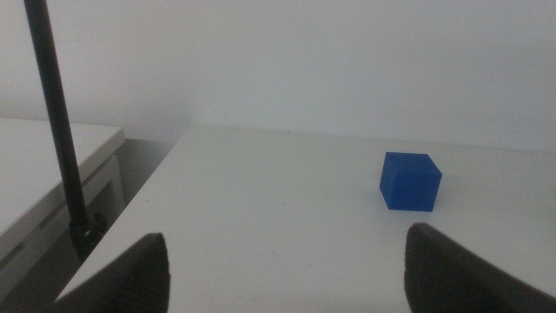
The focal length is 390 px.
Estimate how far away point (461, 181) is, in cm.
53.8
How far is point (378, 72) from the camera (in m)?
0.600
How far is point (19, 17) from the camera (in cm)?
60.1
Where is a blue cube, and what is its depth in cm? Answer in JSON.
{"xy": [409, 181], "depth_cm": 44.4}
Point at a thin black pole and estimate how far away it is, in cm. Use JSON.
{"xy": [59, 130], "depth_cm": 44.0}
